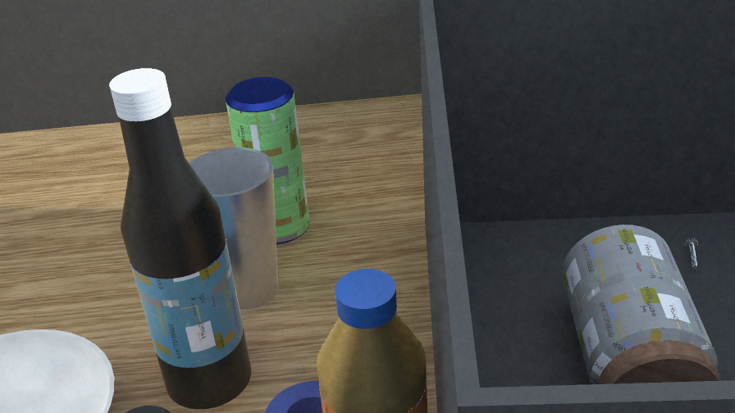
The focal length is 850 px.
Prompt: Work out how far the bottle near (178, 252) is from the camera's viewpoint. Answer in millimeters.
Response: 495 millimeters.

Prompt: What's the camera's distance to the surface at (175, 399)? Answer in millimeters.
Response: 574 millimeters.

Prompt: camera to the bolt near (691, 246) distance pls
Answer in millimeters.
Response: 666 millimeters.

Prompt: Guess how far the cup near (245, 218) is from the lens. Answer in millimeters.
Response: 595 millimeters.

